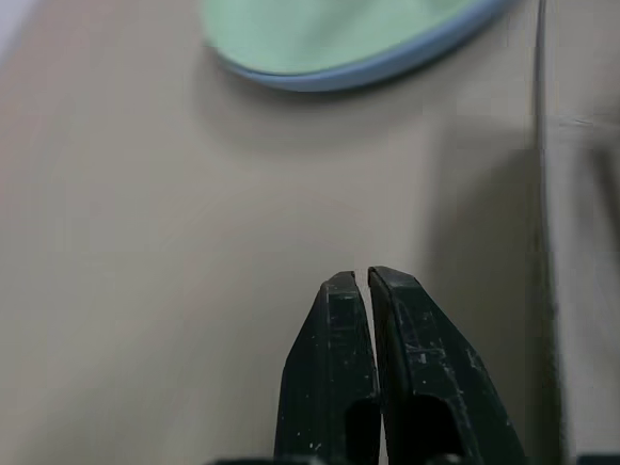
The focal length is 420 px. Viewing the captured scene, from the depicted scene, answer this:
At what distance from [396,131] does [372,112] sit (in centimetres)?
1.7

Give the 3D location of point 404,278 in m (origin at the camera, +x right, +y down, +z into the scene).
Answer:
(0.020, 0.010, 0.087)

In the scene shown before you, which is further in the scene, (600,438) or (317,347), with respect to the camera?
(600,438)

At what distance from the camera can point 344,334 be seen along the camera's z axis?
71 mm

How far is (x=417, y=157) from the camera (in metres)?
0.17

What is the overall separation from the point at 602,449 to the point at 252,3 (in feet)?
0.88

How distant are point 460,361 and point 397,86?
15.0cm

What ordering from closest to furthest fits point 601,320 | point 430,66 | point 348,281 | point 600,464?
1. point 600,464
2. point 348,281
3. point 601,320
4. point 430,66

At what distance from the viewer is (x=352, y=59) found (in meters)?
0.18

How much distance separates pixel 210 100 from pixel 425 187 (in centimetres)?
13.9

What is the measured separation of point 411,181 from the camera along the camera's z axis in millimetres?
165

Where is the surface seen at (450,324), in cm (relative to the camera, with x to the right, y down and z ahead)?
(2.5, 1.6, 7.3)

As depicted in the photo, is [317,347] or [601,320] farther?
[601,320]

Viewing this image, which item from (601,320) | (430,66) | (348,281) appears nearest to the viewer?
(348,281)

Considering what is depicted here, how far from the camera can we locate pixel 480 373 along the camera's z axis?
2.53 inches

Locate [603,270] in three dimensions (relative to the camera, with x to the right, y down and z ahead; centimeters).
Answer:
(8.7, 1.1, 12.1)

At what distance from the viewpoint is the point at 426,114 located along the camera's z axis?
17.5 centimetres

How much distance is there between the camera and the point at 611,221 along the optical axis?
0.408 feet

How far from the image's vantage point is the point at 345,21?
218mm

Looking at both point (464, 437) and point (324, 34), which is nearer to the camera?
point (464, 437)

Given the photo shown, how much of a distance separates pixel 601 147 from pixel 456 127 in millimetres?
52

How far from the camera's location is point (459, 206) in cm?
15.3
